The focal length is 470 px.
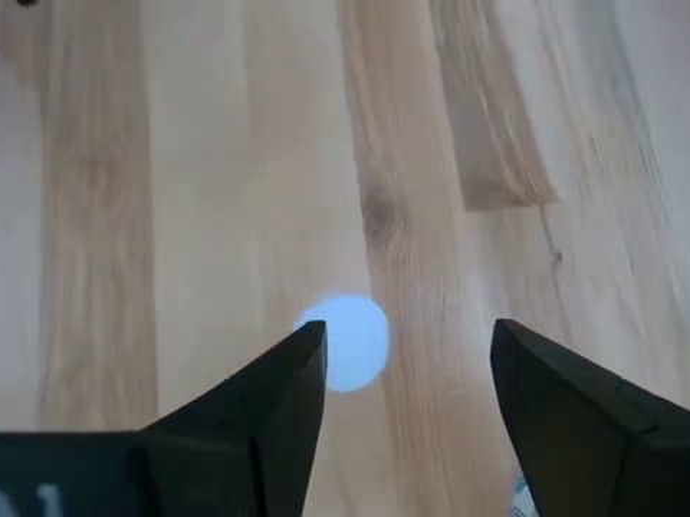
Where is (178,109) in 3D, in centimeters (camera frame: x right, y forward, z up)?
(-7.3, 21.1, 6.6)

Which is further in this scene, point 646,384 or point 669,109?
point 669,109

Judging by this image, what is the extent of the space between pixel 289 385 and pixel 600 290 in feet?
0.526

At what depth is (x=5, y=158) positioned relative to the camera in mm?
208

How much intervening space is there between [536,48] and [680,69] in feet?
0.218

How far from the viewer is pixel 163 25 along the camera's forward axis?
0.220 metres

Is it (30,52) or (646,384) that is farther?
(30,52)

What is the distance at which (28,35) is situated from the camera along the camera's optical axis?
22.1cm

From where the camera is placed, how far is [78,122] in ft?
0.692

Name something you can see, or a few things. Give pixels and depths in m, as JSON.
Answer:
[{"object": "white-capped bottle", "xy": [339, 342], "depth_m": 0.126}]

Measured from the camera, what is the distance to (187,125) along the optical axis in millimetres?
209

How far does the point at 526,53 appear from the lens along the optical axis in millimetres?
211

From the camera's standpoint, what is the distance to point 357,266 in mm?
193

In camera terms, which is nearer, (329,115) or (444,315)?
(444,315)

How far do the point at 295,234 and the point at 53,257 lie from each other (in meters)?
0.100

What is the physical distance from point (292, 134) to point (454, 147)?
71 mm

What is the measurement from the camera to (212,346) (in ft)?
0.617

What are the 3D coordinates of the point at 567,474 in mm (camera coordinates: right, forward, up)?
(35, 71, -34)
